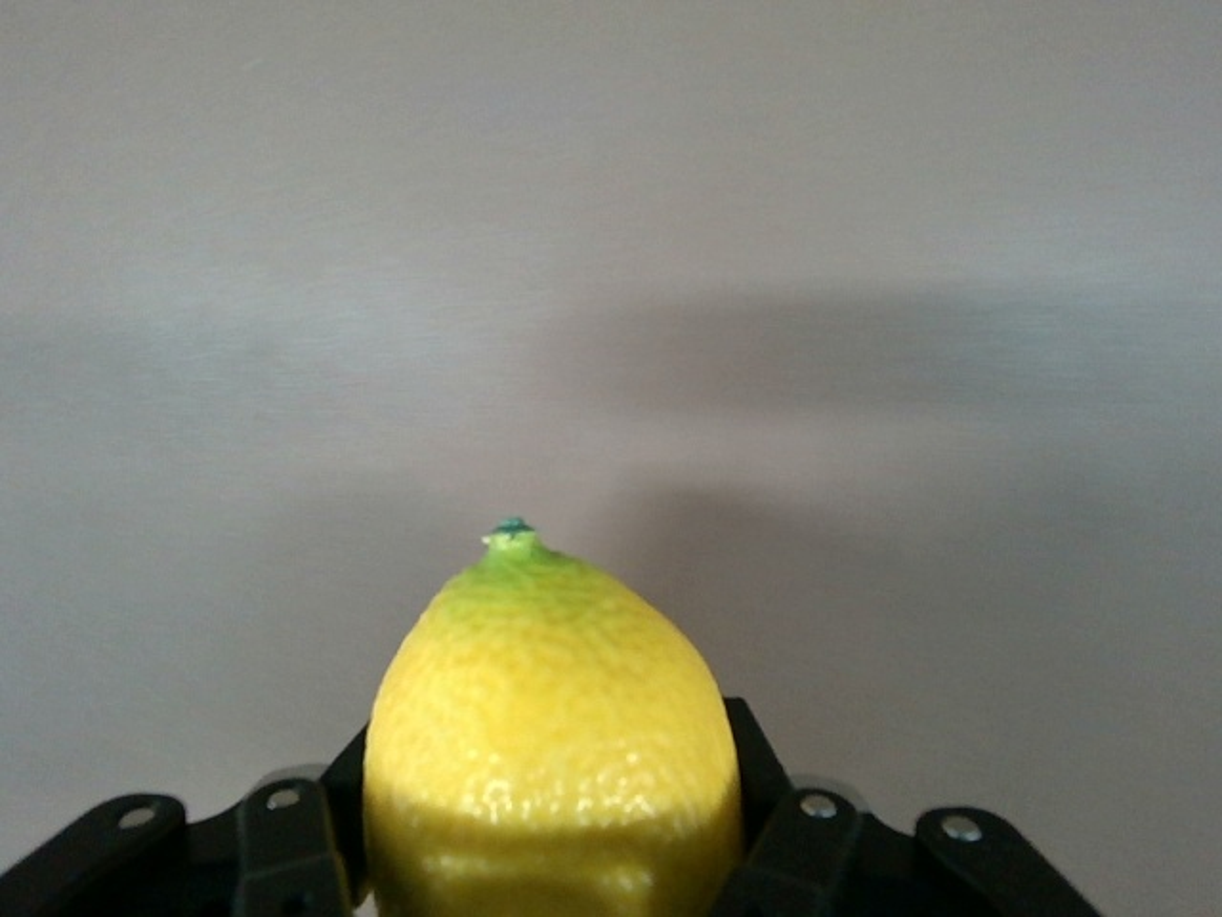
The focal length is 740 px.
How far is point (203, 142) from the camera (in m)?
0.198
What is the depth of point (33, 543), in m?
0.217
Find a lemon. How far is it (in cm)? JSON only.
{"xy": [554, 765], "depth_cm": 10.1}
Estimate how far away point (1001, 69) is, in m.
0.189
